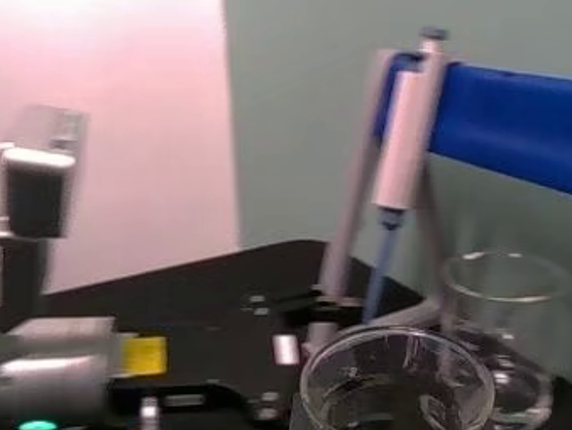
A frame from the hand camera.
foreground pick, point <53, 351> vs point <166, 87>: point <53, 351>
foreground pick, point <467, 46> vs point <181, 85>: point <467, 46>
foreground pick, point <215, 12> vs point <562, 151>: point <562, 151>
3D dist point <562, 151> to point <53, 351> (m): 0.31
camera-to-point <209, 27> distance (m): 1.03
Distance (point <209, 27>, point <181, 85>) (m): 0.10
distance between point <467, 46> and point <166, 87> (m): 0.56
